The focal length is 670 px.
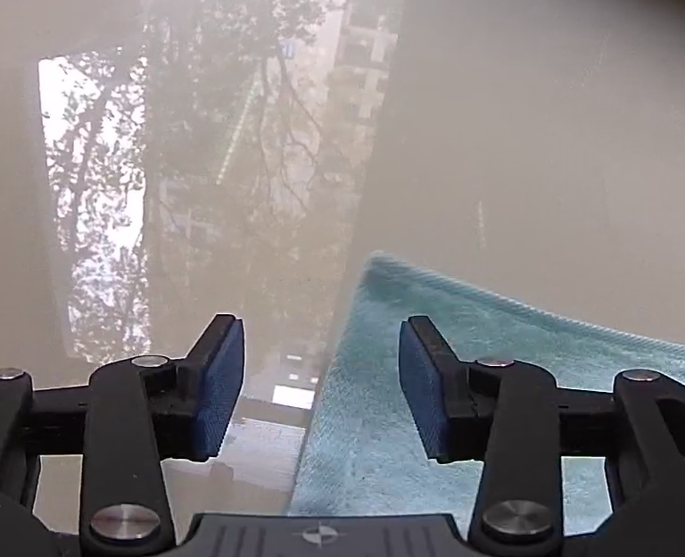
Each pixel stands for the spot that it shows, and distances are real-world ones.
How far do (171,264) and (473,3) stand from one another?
335mm

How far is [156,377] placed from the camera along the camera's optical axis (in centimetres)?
10.2

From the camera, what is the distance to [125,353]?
0.681 ft

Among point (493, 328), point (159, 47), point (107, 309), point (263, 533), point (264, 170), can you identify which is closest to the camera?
point (263, 533)

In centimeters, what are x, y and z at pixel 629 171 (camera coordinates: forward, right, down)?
(33.2, 15.3, -5.3)

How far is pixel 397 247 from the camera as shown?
26.4 centimetres

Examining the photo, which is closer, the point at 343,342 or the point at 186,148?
the point at 343,342

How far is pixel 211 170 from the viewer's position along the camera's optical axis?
277 mm

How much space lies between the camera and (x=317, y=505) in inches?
7.02

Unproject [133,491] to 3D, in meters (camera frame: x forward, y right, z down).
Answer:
(0.070, -0.023, 0.025)

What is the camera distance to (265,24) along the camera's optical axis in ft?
1.241

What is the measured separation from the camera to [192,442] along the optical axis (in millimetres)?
100

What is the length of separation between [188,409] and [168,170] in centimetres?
19.2

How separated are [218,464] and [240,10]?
29.6 centimetres

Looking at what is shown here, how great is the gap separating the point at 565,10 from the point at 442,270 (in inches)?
13.24

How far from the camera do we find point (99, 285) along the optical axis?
0.225m

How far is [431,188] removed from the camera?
293mm

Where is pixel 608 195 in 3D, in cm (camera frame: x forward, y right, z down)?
(31.3, 13.2, -3.8)

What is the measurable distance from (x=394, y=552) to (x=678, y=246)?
282 millimetres

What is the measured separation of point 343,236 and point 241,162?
5.9 cm

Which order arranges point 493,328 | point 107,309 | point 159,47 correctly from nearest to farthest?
point 107,309 → point 493,328 → point 159,47

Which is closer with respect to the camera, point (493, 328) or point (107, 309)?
point (107, 309)

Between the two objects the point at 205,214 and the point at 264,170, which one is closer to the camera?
the point at 205,214
